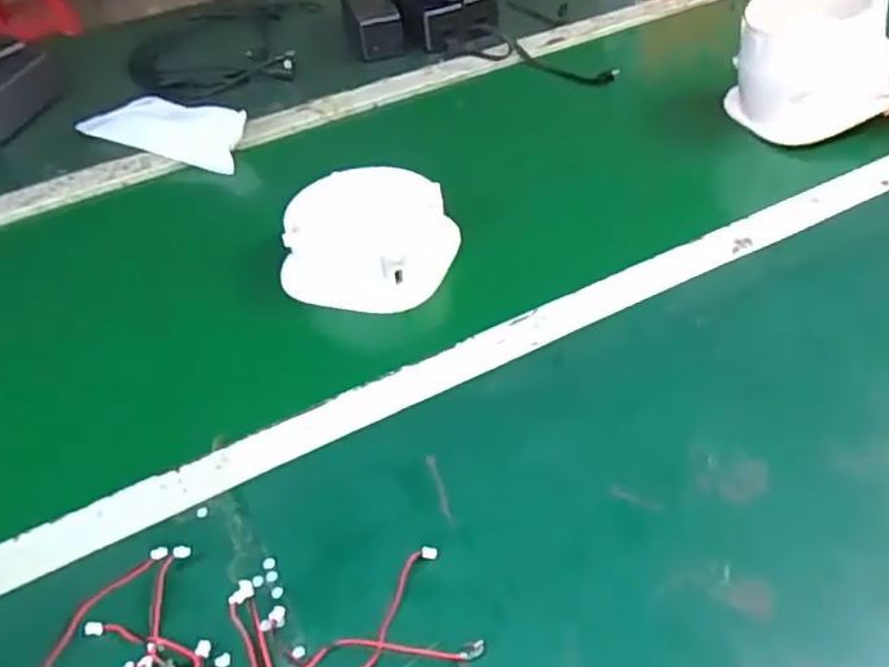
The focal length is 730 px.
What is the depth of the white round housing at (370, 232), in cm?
60.6
